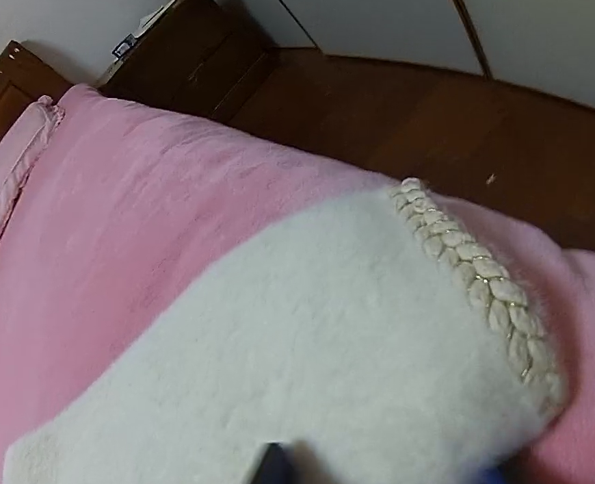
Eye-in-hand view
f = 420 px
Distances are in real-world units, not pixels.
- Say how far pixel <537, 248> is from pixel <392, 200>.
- About 2.3 inches
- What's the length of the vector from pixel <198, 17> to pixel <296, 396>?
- About 63.1 inches
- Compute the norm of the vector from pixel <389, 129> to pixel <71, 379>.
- About 38.1 inches
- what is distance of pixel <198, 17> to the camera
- About 54.7 inches
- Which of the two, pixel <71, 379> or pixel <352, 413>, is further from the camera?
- Pixel <71, 379>
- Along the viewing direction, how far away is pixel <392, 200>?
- About 6.4 inches
